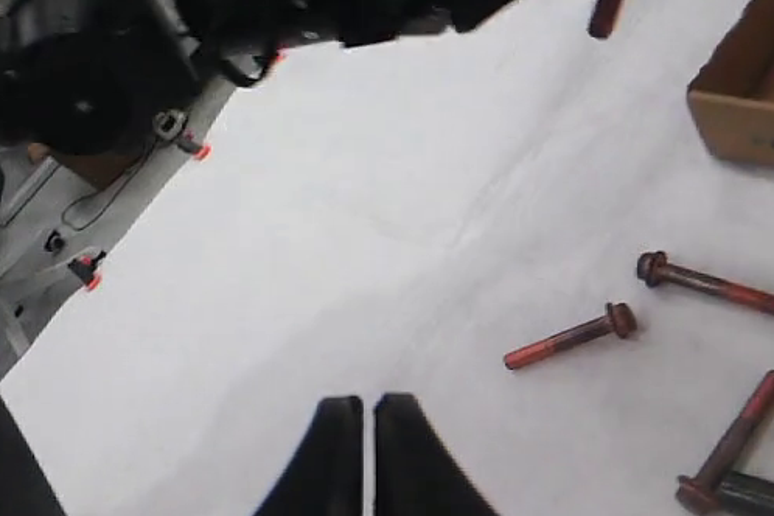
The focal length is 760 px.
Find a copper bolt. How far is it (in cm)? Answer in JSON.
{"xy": [619, 320], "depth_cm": 40.1}
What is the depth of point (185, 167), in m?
0.80
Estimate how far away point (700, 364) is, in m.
0.38
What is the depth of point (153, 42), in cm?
29.4
